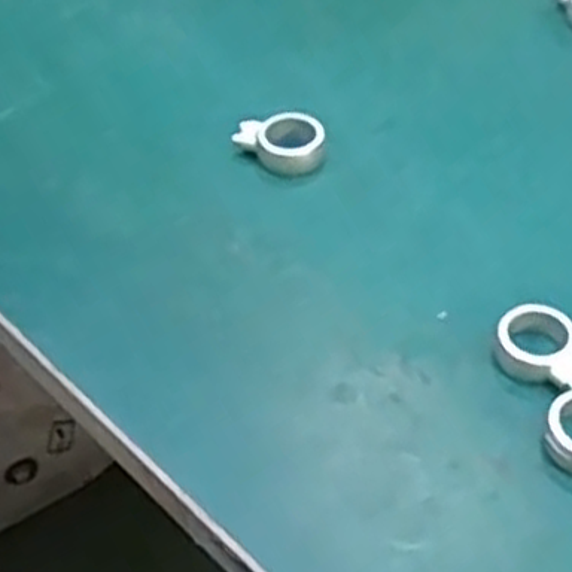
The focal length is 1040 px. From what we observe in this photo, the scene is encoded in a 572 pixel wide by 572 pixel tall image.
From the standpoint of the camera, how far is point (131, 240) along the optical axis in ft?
1.218

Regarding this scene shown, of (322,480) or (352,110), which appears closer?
(322,480)

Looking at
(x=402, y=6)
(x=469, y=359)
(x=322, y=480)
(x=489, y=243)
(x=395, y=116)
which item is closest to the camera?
(x=322, y=480)

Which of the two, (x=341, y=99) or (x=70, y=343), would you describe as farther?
(x=341, y=99)

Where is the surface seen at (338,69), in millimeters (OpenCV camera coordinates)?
(22, -89, 436)

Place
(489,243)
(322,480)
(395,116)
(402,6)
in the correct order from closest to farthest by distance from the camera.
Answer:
(322,480), (489,243), (395,116), (402,6)

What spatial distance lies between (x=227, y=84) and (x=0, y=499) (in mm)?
677

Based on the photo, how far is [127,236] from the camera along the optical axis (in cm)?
37.2

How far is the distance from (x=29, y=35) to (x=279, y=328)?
0.681 ft

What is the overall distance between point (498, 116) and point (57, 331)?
0.194m

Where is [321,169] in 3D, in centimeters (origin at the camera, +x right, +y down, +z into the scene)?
(1.3, -4.4, 39.8)

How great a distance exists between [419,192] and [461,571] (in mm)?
158

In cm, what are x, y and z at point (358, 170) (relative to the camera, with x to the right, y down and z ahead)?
(2.8, -4.4, 39.8)

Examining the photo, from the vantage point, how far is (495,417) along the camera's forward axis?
1.029 feet

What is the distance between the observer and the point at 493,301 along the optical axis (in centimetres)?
35.0

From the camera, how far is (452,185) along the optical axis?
1.275 ft

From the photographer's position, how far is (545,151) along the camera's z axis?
40.2 centimetres

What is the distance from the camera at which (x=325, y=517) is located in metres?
0.288

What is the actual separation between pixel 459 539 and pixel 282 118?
0.186m

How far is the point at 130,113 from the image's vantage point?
0.418 meters

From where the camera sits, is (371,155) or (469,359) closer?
(469,359)

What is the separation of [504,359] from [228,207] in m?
0.116

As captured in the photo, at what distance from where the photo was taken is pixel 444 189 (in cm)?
38.7
